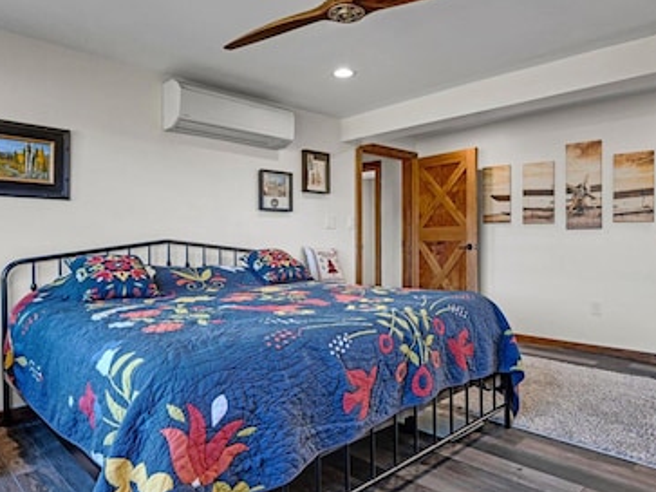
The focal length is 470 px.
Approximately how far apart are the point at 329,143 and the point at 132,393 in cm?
409

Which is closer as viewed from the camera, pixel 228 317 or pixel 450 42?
pixel 228 317

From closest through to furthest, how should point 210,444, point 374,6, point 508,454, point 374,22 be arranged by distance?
point 210,444, point 374,6, point 508,454, point 374,22

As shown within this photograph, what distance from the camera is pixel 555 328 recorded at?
4715 millimetres

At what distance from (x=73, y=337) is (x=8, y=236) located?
152 cm

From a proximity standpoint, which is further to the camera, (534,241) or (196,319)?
(534,241)

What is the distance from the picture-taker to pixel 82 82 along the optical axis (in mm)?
3348

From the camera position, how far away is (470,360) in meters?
2.50

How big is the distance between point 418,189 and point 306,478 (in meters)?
4.16

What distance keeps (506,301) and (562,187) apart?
134 centimetres

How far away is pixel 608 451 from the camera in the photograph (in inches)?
94.7

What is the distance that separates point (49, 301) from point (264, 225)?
6.80 feet

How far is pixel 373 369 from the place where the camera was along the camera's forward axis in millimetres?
1926

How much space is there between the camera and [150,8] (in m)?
2.72

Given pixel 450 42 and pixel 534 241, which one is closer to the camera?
pixel 450 42

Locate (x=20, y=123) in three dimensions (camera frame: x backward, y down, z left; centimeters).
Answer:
(-306, -79, 199)

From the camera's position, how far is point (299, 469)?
5.10 feet

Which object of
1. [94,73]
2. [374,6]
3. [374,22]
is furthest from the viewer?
[94,73]

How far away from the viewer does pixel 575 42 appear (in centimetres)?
317

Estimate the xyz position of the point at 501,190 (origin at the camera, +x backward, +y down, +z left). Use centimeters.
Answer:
(-511, -61, -192)

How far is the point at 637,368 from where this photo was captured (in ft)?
12.8

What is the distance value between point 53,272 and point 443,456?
271cm

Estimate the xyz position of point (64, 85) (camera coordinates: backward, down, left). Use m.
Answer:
(-3.26, -1.12, 1.83)
